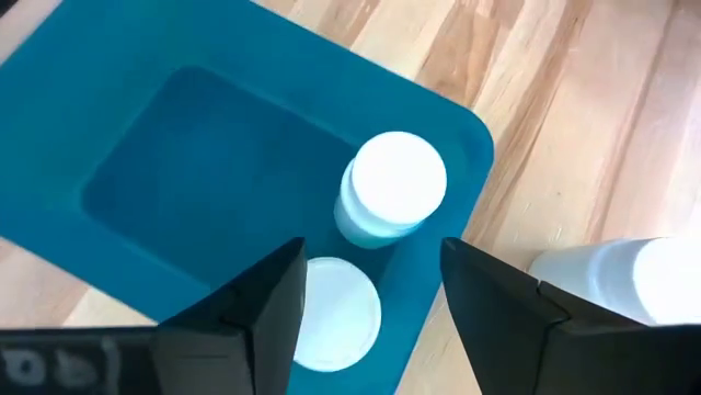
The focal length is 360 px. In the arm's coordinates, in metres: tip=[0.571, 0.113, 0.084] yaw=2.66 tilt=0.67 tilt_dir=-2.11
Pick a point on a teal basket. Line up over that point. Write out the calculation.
Teal basket: pixel (175, 188)
Going straight down, the gripper lands at: (359, 278)
Error right in the picture ≈ -0.101 m
Error up in the picture ≈ 0.047 m
Picture right, in the arm's axes = (cos(yaw), sin(yaw)) = (cos(2.66), sin(2.66)) = (-0.886, 0.463)
Picture up, in the arm's axes = (-sin(yaw), cos(yaw)) = (-0.463, -0.886)
Move = error right × picture right + error up × picture up = -0.101 × (-0.886, 0.463) + 0.047 × (-0.463, -0.886) = (0.068, -0.088) m
Target = tip + move = (0.571, 0.113) + (0.068, -0.088) = (0.639, 0.025) m
Distance to move = √(0.068² + (-0.088)²) = 0.111 m
Lined up before the move (within 0.02 m)? 0.111 ≥ 0.02, so no
